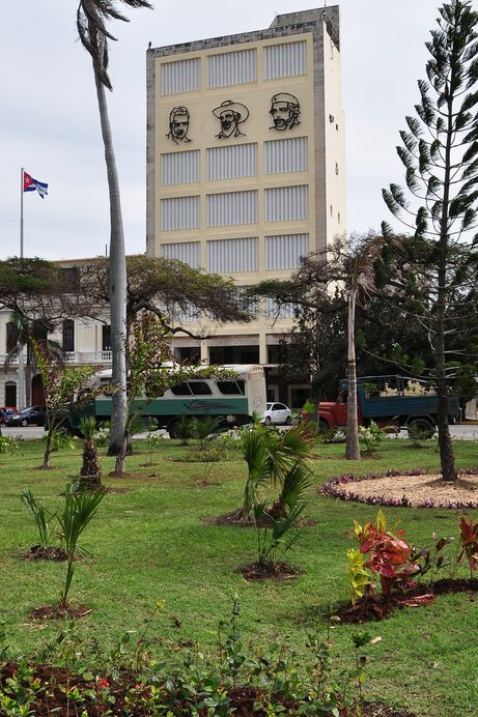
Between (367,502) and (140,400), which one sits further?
(140,400)

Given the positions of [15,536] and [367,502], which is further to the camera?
[367,502]

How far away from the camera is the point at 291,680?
3304mm

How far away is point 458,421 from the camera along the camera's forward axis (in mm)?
34915

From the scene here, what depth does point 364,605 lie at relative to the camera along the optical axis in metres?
4.99

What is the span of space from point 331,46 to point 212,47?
7.45 meters

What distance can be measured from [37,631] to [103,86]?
1392 centimetres

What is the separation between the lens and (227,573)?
621 cm

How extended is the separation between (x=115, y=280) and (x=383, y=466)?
6.52 m

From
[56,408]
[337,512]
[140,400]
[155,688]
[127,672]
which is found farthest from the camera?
[140,400]

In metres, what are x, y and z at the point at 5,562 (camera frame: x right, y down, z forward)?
(-1.99, 1.74, 6.64)

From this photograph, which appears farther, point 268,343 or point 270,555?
point 268,343

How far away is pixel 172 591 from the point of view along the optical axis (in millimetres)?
5656

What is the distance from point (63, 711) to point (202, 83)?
4984 cm

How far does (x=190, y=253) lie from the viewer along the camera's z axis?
4859cm

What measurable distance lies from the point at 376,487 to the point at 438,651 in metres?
6.94

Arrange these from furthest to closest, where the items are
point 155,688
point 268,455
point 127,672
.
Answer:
point 268,455, point 127,672, point 155,688

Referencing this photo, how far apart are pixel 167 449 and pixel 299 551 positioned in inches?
498

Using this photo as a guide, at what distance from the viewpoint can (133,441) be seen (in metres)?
22.5

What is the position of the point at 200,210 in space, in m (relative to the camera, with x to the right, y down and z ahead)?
(-2.39, -9.18, 48.64)

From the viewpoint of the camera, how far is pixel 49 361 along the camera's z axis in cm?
1582

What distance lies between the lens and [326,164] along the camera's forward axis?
4601 centimetres

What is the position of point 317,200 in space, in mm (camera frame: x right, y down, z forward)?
(4600, -9238, 45811)
